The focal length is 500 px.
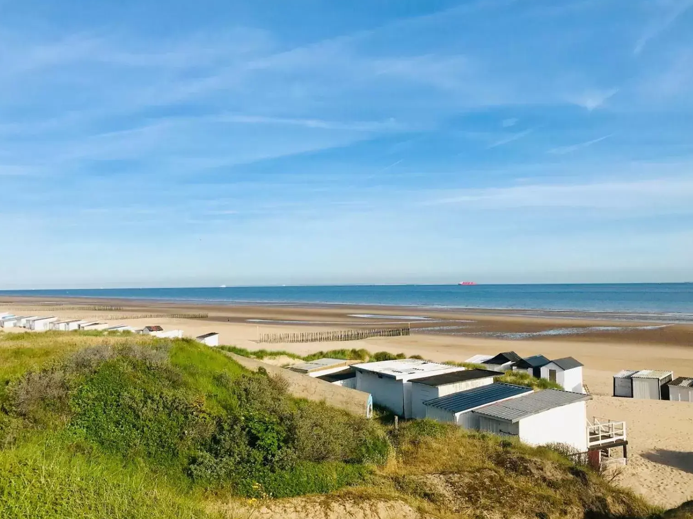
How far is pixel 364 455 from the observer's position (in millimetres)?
12742

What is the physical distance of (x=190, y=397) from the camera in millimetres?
13533

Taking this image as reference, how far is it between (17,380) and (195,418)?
4.67 meters

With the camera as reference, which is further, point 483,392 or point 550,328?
point 550,328

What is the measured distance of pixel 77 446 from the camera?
10.5 m

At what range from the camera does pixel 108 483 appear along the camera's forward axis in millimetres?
8046

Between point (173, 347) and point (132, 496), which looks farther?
point (173, 347)

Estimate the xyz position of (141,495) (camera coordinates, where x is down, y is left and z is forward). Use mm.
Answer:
(3680, 3197, 7887)

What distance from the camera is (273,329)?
6381 centimetres

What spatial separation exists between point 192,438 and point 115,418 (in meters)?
1.88

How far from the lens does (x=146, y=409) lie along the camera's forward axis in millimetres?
12016

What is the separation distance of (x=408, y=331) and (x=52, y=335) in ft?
135

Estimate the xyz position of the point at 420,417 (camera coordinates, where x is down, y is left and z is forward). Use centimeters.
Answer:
(640, -301, 2026)

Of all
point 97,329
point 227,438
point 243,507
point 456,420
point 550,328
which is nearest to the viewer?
point 243,507

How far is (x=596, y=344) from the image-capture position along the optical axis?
4783 cm

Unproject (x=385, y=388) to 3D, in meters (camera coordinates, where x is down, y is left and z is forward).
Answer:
(5.73, -1.74, 22.18)

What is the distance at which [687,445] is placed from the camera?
1942 centimetres

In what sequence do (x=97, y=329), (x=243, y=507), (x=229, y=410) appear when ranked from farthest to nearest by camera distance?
(x=97, y=329)
(x=229, y=410)
(x=243, y=507)

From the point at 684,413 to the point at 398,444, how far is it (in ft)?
56.7

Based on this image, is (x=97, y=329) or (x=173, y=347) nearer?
(x=173, y=347)

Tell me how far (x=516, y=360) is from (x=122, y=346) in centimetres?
2365

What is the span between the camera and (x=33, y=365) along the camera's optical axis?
13919 mm

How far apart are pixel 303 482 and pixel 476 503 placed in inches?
154
